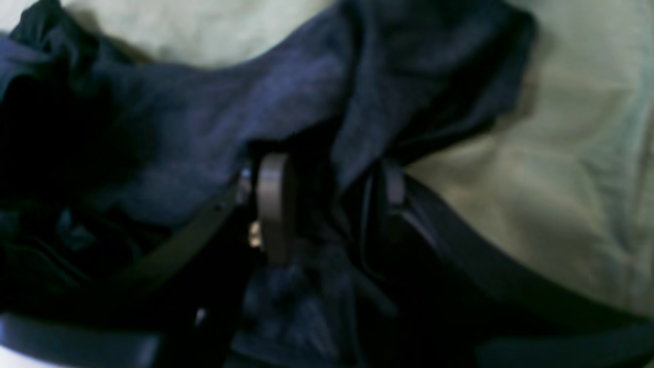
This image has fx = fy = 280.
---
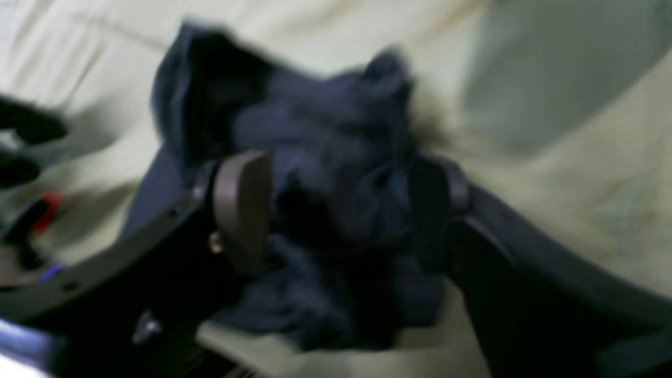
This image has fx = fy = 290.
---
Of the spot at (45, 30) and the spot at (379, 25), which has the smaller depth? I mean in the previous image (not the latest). The spot at (379, 25)
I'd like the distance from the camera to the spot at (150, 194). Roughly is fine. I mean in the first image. ~118 mm
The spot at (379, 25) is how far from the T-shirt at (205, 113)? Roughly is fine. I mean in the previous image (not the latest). ~76 mm
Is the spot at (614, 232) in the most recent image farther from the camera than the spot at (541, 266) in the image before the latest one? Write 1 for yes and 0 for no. 1
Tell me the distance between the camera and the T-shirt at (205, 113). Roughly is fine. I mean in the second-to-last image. ~115 mm
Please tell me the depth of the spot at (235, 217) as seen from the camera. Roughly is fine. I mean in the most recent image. ~80 mm
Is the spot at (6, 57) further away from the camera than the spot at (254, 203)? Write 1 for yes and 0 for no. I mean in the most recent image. 1
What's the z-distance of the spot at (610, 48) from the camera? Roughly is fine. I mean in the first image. ~102 mm
